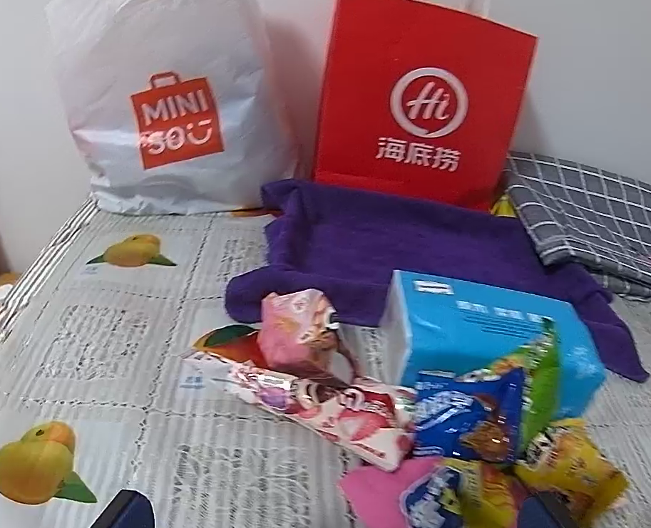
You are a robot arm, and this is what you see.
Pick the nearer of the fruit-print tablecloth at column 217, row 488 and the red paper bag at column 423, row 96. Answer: The fruit-print tablecloth.
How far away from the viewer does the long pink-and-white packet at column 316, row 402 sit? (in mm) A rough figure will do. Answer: 246 millimeters.
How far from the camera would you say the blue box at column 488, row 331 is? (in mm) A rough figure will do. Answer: 268 millimeters.
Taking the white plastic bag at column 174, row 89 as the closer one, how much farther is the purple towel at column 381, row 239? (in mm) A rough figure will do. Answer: 73 millimeters.
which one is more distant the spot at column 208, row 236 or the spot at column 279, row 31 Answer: The spot at column 279, row 31.
